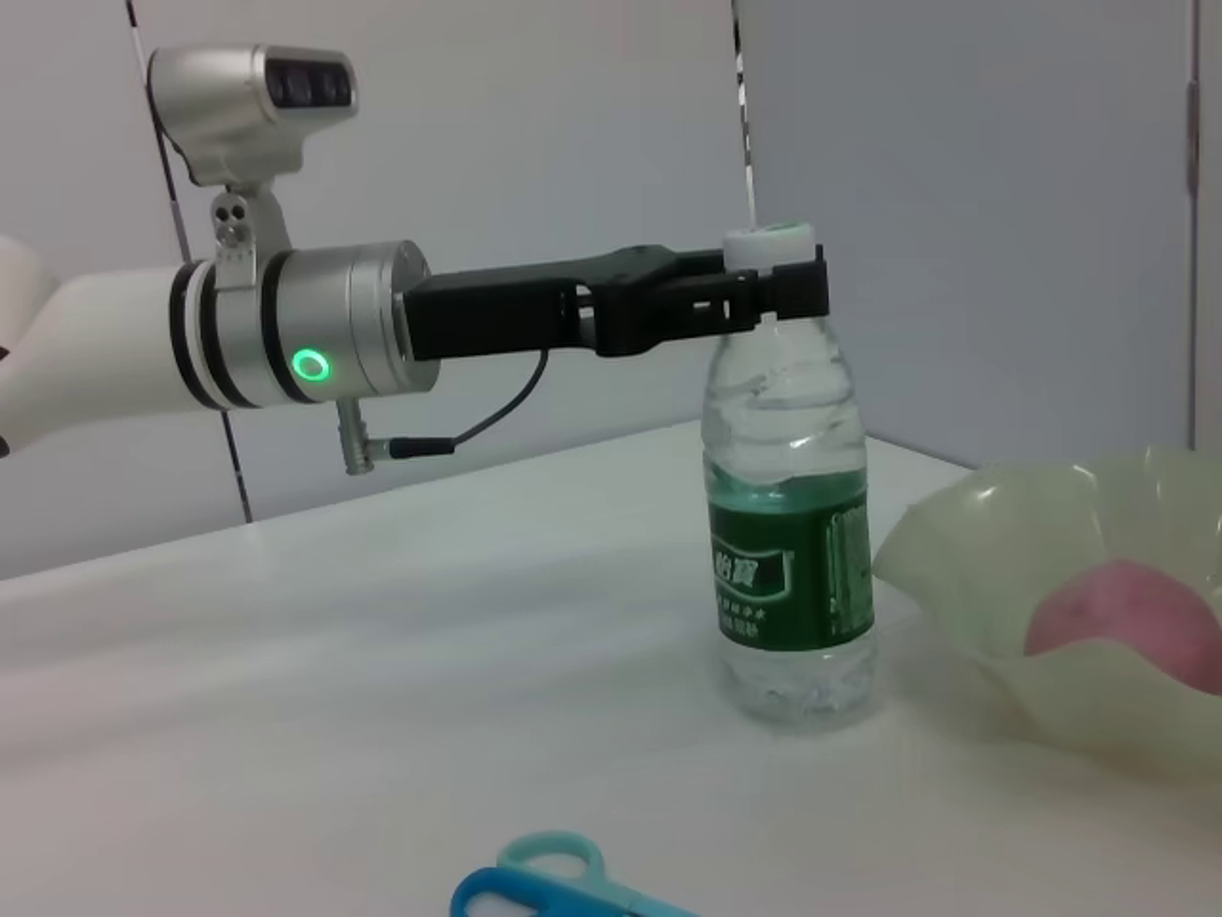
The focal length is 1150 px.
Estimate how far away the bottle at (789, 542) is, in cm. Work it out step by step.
Actual size ~ 14.7 cm
Edge pixels: (777, 321), (799, 725)
Size in pixels = sqrt((799 - 777)**2 + (725 - 321)**2) = 405 px
Depth = focal length * actual size / size in pixels = 1150 * 14.7 / 405 = 41.7 cm
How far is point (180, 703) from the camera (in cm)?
49.9
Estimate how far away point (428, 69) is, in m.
0.760
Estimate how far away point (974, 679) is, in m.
0.439
